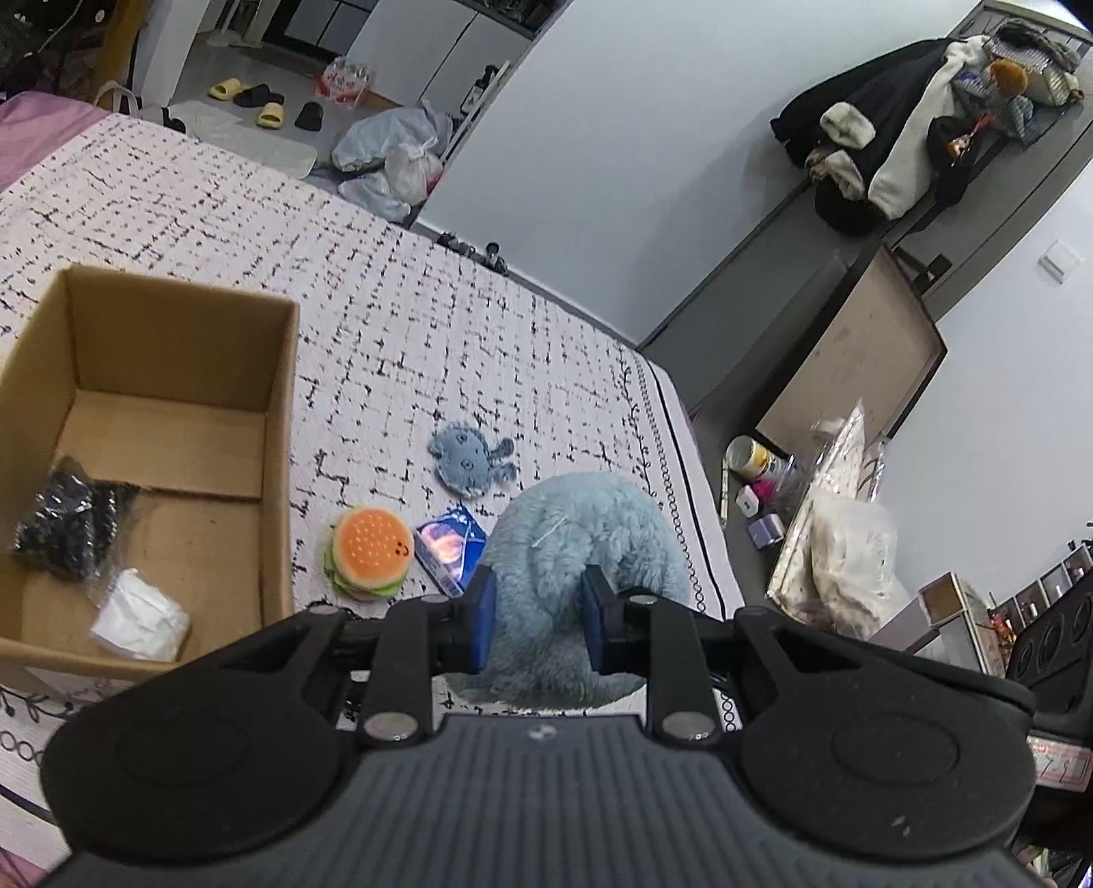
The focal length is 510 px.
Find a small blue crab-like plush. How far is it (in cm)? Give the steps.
Pixel: (468, 462)
Edges: (434, 469), (513, 445)
Size in pixels = √((513 - 434)² + (469 - 445)²) = 83 px
True size ≈ 6.8 cm
Depth = focal length × true size / size in pixels = 510 × 6.8 / 83 = 41.8 cm
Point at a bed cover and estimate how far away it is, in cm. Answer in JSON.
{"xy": [410, 308], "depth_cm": 50.1}
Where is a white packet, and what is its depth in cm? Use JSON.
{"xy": [141, 615], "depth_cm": 16.2}
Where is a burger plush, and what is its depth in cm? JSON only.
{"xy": [369, 550], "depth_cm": 27.6}
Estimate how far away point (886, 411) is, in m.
0.848
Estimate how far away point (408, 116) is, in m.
1.387
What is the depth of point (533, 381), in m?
0.546
